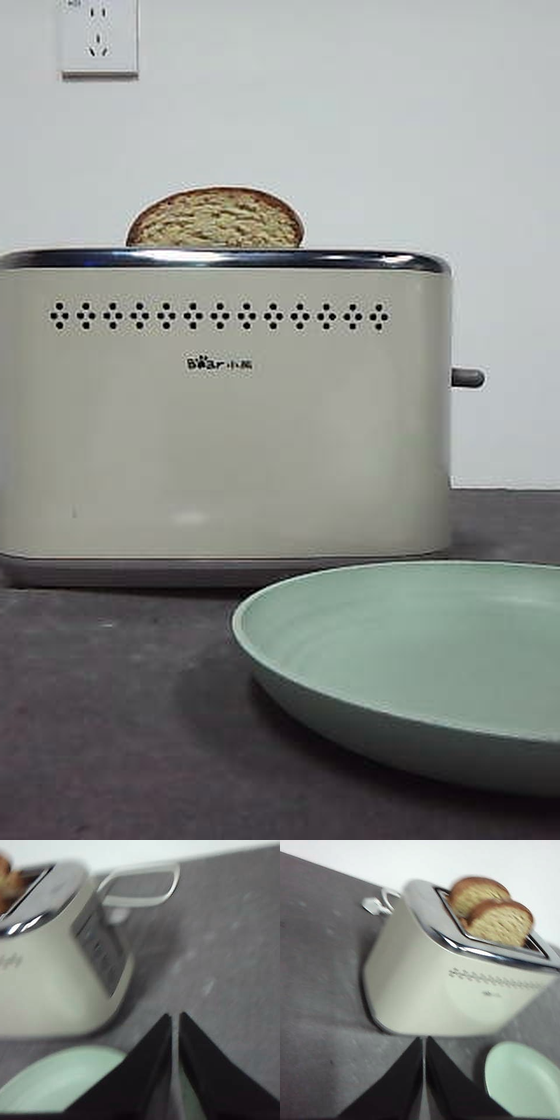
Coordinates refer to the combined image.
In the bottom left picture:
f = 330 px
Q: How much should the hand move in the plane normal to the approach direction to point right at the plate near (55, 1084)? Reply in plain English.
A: The horizontal and vertical correction to target the plate near (55, 1084) is 5.1 inches to the left and 8.0 inches down.
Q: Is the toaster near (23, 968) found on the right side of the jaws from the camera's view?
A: No.
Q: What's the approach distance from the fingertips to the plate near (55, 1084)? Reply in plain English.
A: The gripper's remaining advance to be level with the plate near (55, 1084) is 7.0 inches.
